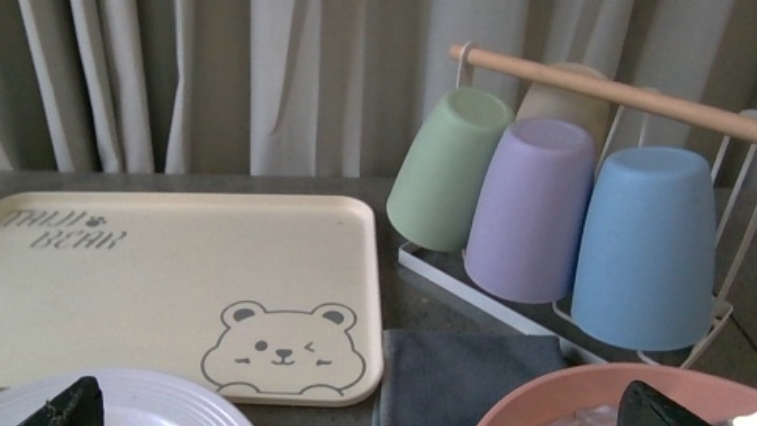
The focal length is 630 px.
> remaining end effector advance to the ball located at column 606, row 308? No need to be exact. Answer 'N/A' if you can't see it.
N/A
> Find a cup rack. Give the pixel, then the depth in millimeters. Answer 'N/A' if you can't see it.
column 695, row 111, 393 mm
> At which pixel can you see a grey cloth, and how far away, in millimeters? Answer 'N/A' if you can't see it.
column 449, row 390, 402 mm
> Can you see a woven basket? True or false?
false
